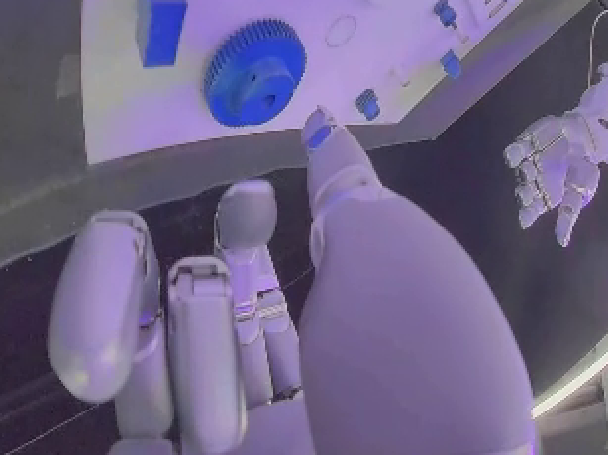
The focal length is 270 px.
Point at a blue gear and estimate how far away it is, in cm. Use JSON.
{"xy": [258, 70], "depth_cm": 12.2}
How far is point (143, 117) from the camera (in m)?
0.12
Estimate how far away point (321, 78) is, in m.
0.19
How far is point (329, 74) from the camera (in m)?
0.19
